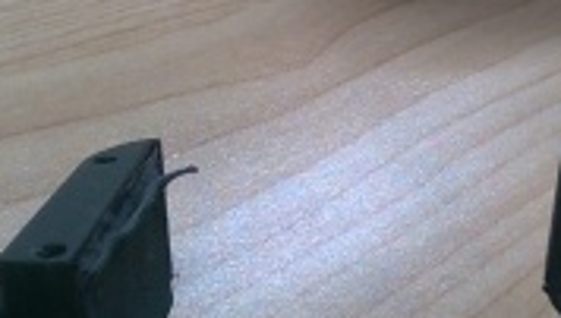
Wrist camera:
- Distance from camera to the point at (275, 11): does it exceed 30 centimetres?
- no
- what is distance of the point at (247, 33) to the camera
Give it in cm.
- 14.2 centimetres
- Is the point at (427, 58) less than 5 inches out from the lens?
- no
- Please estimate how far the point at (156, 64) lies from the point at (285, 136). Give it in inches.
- 1.1 inches
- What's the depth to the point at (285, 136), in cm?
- 13.1 centimetres
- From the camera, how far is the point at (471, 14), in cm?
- 16.1 centimetres
